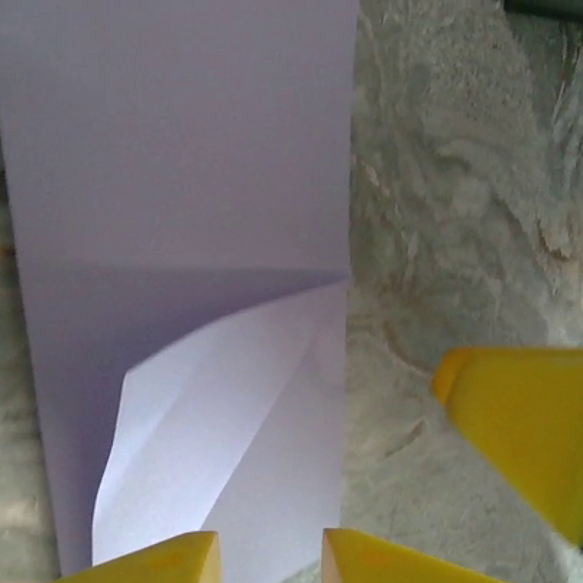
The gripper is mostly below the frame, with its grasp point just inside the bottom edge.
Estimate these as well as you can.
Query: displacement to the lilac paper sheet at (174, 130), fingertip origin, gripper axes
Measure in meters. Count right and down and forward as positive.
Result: -0.022, -0.061, 0.068
